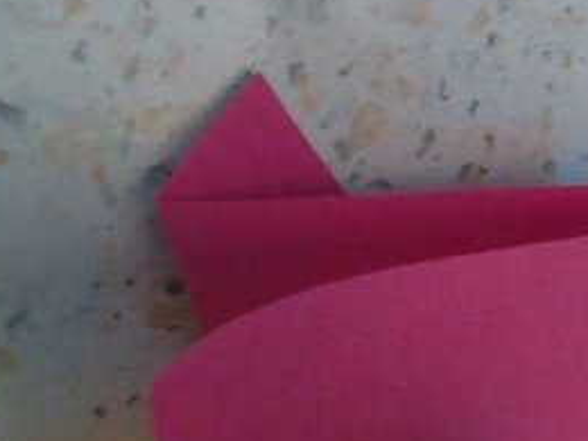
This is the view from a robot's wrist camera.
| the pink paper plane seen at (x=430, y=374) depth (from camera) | 8.7cm |
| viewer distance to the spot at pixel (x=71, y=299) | 8.1cm |
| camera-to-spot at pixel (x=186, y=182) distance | 8.3cm |
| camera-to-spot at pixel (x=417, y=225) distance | 8.9cm |
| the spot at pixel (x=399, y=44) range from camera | 9.3cm |
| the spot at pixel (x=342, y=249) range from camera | 8.6cm |
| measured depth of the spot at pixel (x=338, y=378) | 8.0cm |
